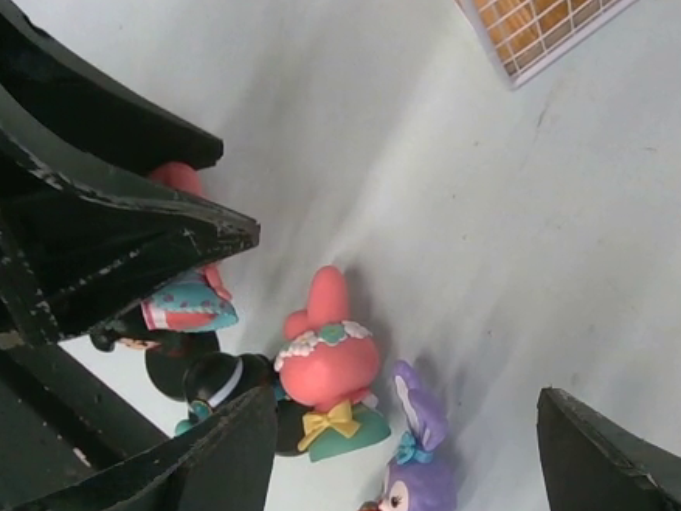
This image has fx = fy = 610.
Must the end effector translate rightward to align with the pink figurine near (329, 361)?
no
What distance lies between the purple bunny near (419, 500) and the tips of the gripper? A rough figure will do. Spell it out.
four inches
